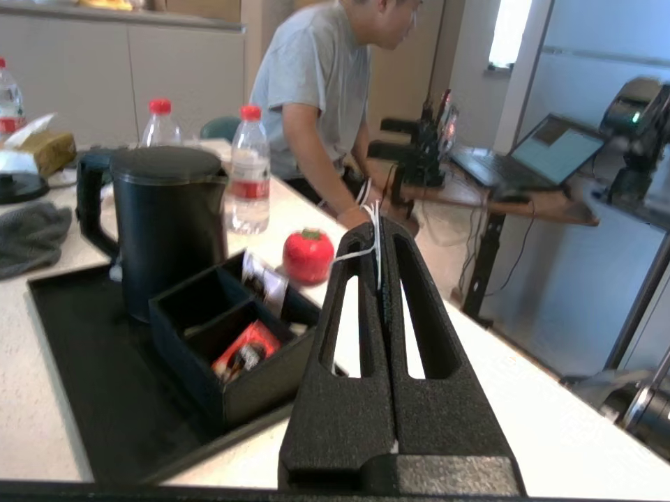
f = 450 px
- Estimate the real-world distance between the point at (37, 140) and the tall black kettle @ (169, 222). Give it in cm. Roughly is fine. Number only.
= 65
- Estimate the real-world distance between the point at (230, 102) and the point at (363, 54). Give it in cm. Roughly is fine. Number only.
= 122
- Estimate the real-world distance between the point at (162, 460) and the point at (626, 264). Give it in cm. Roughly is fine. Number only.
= 150
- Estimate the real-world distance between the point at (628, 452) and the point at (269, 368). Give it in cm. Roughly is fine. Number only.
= 35
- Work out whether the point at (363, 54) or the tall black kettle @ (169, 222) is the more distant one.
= point at (363, 54)
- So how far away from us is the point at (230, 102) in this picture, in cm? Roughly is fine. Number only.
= 233
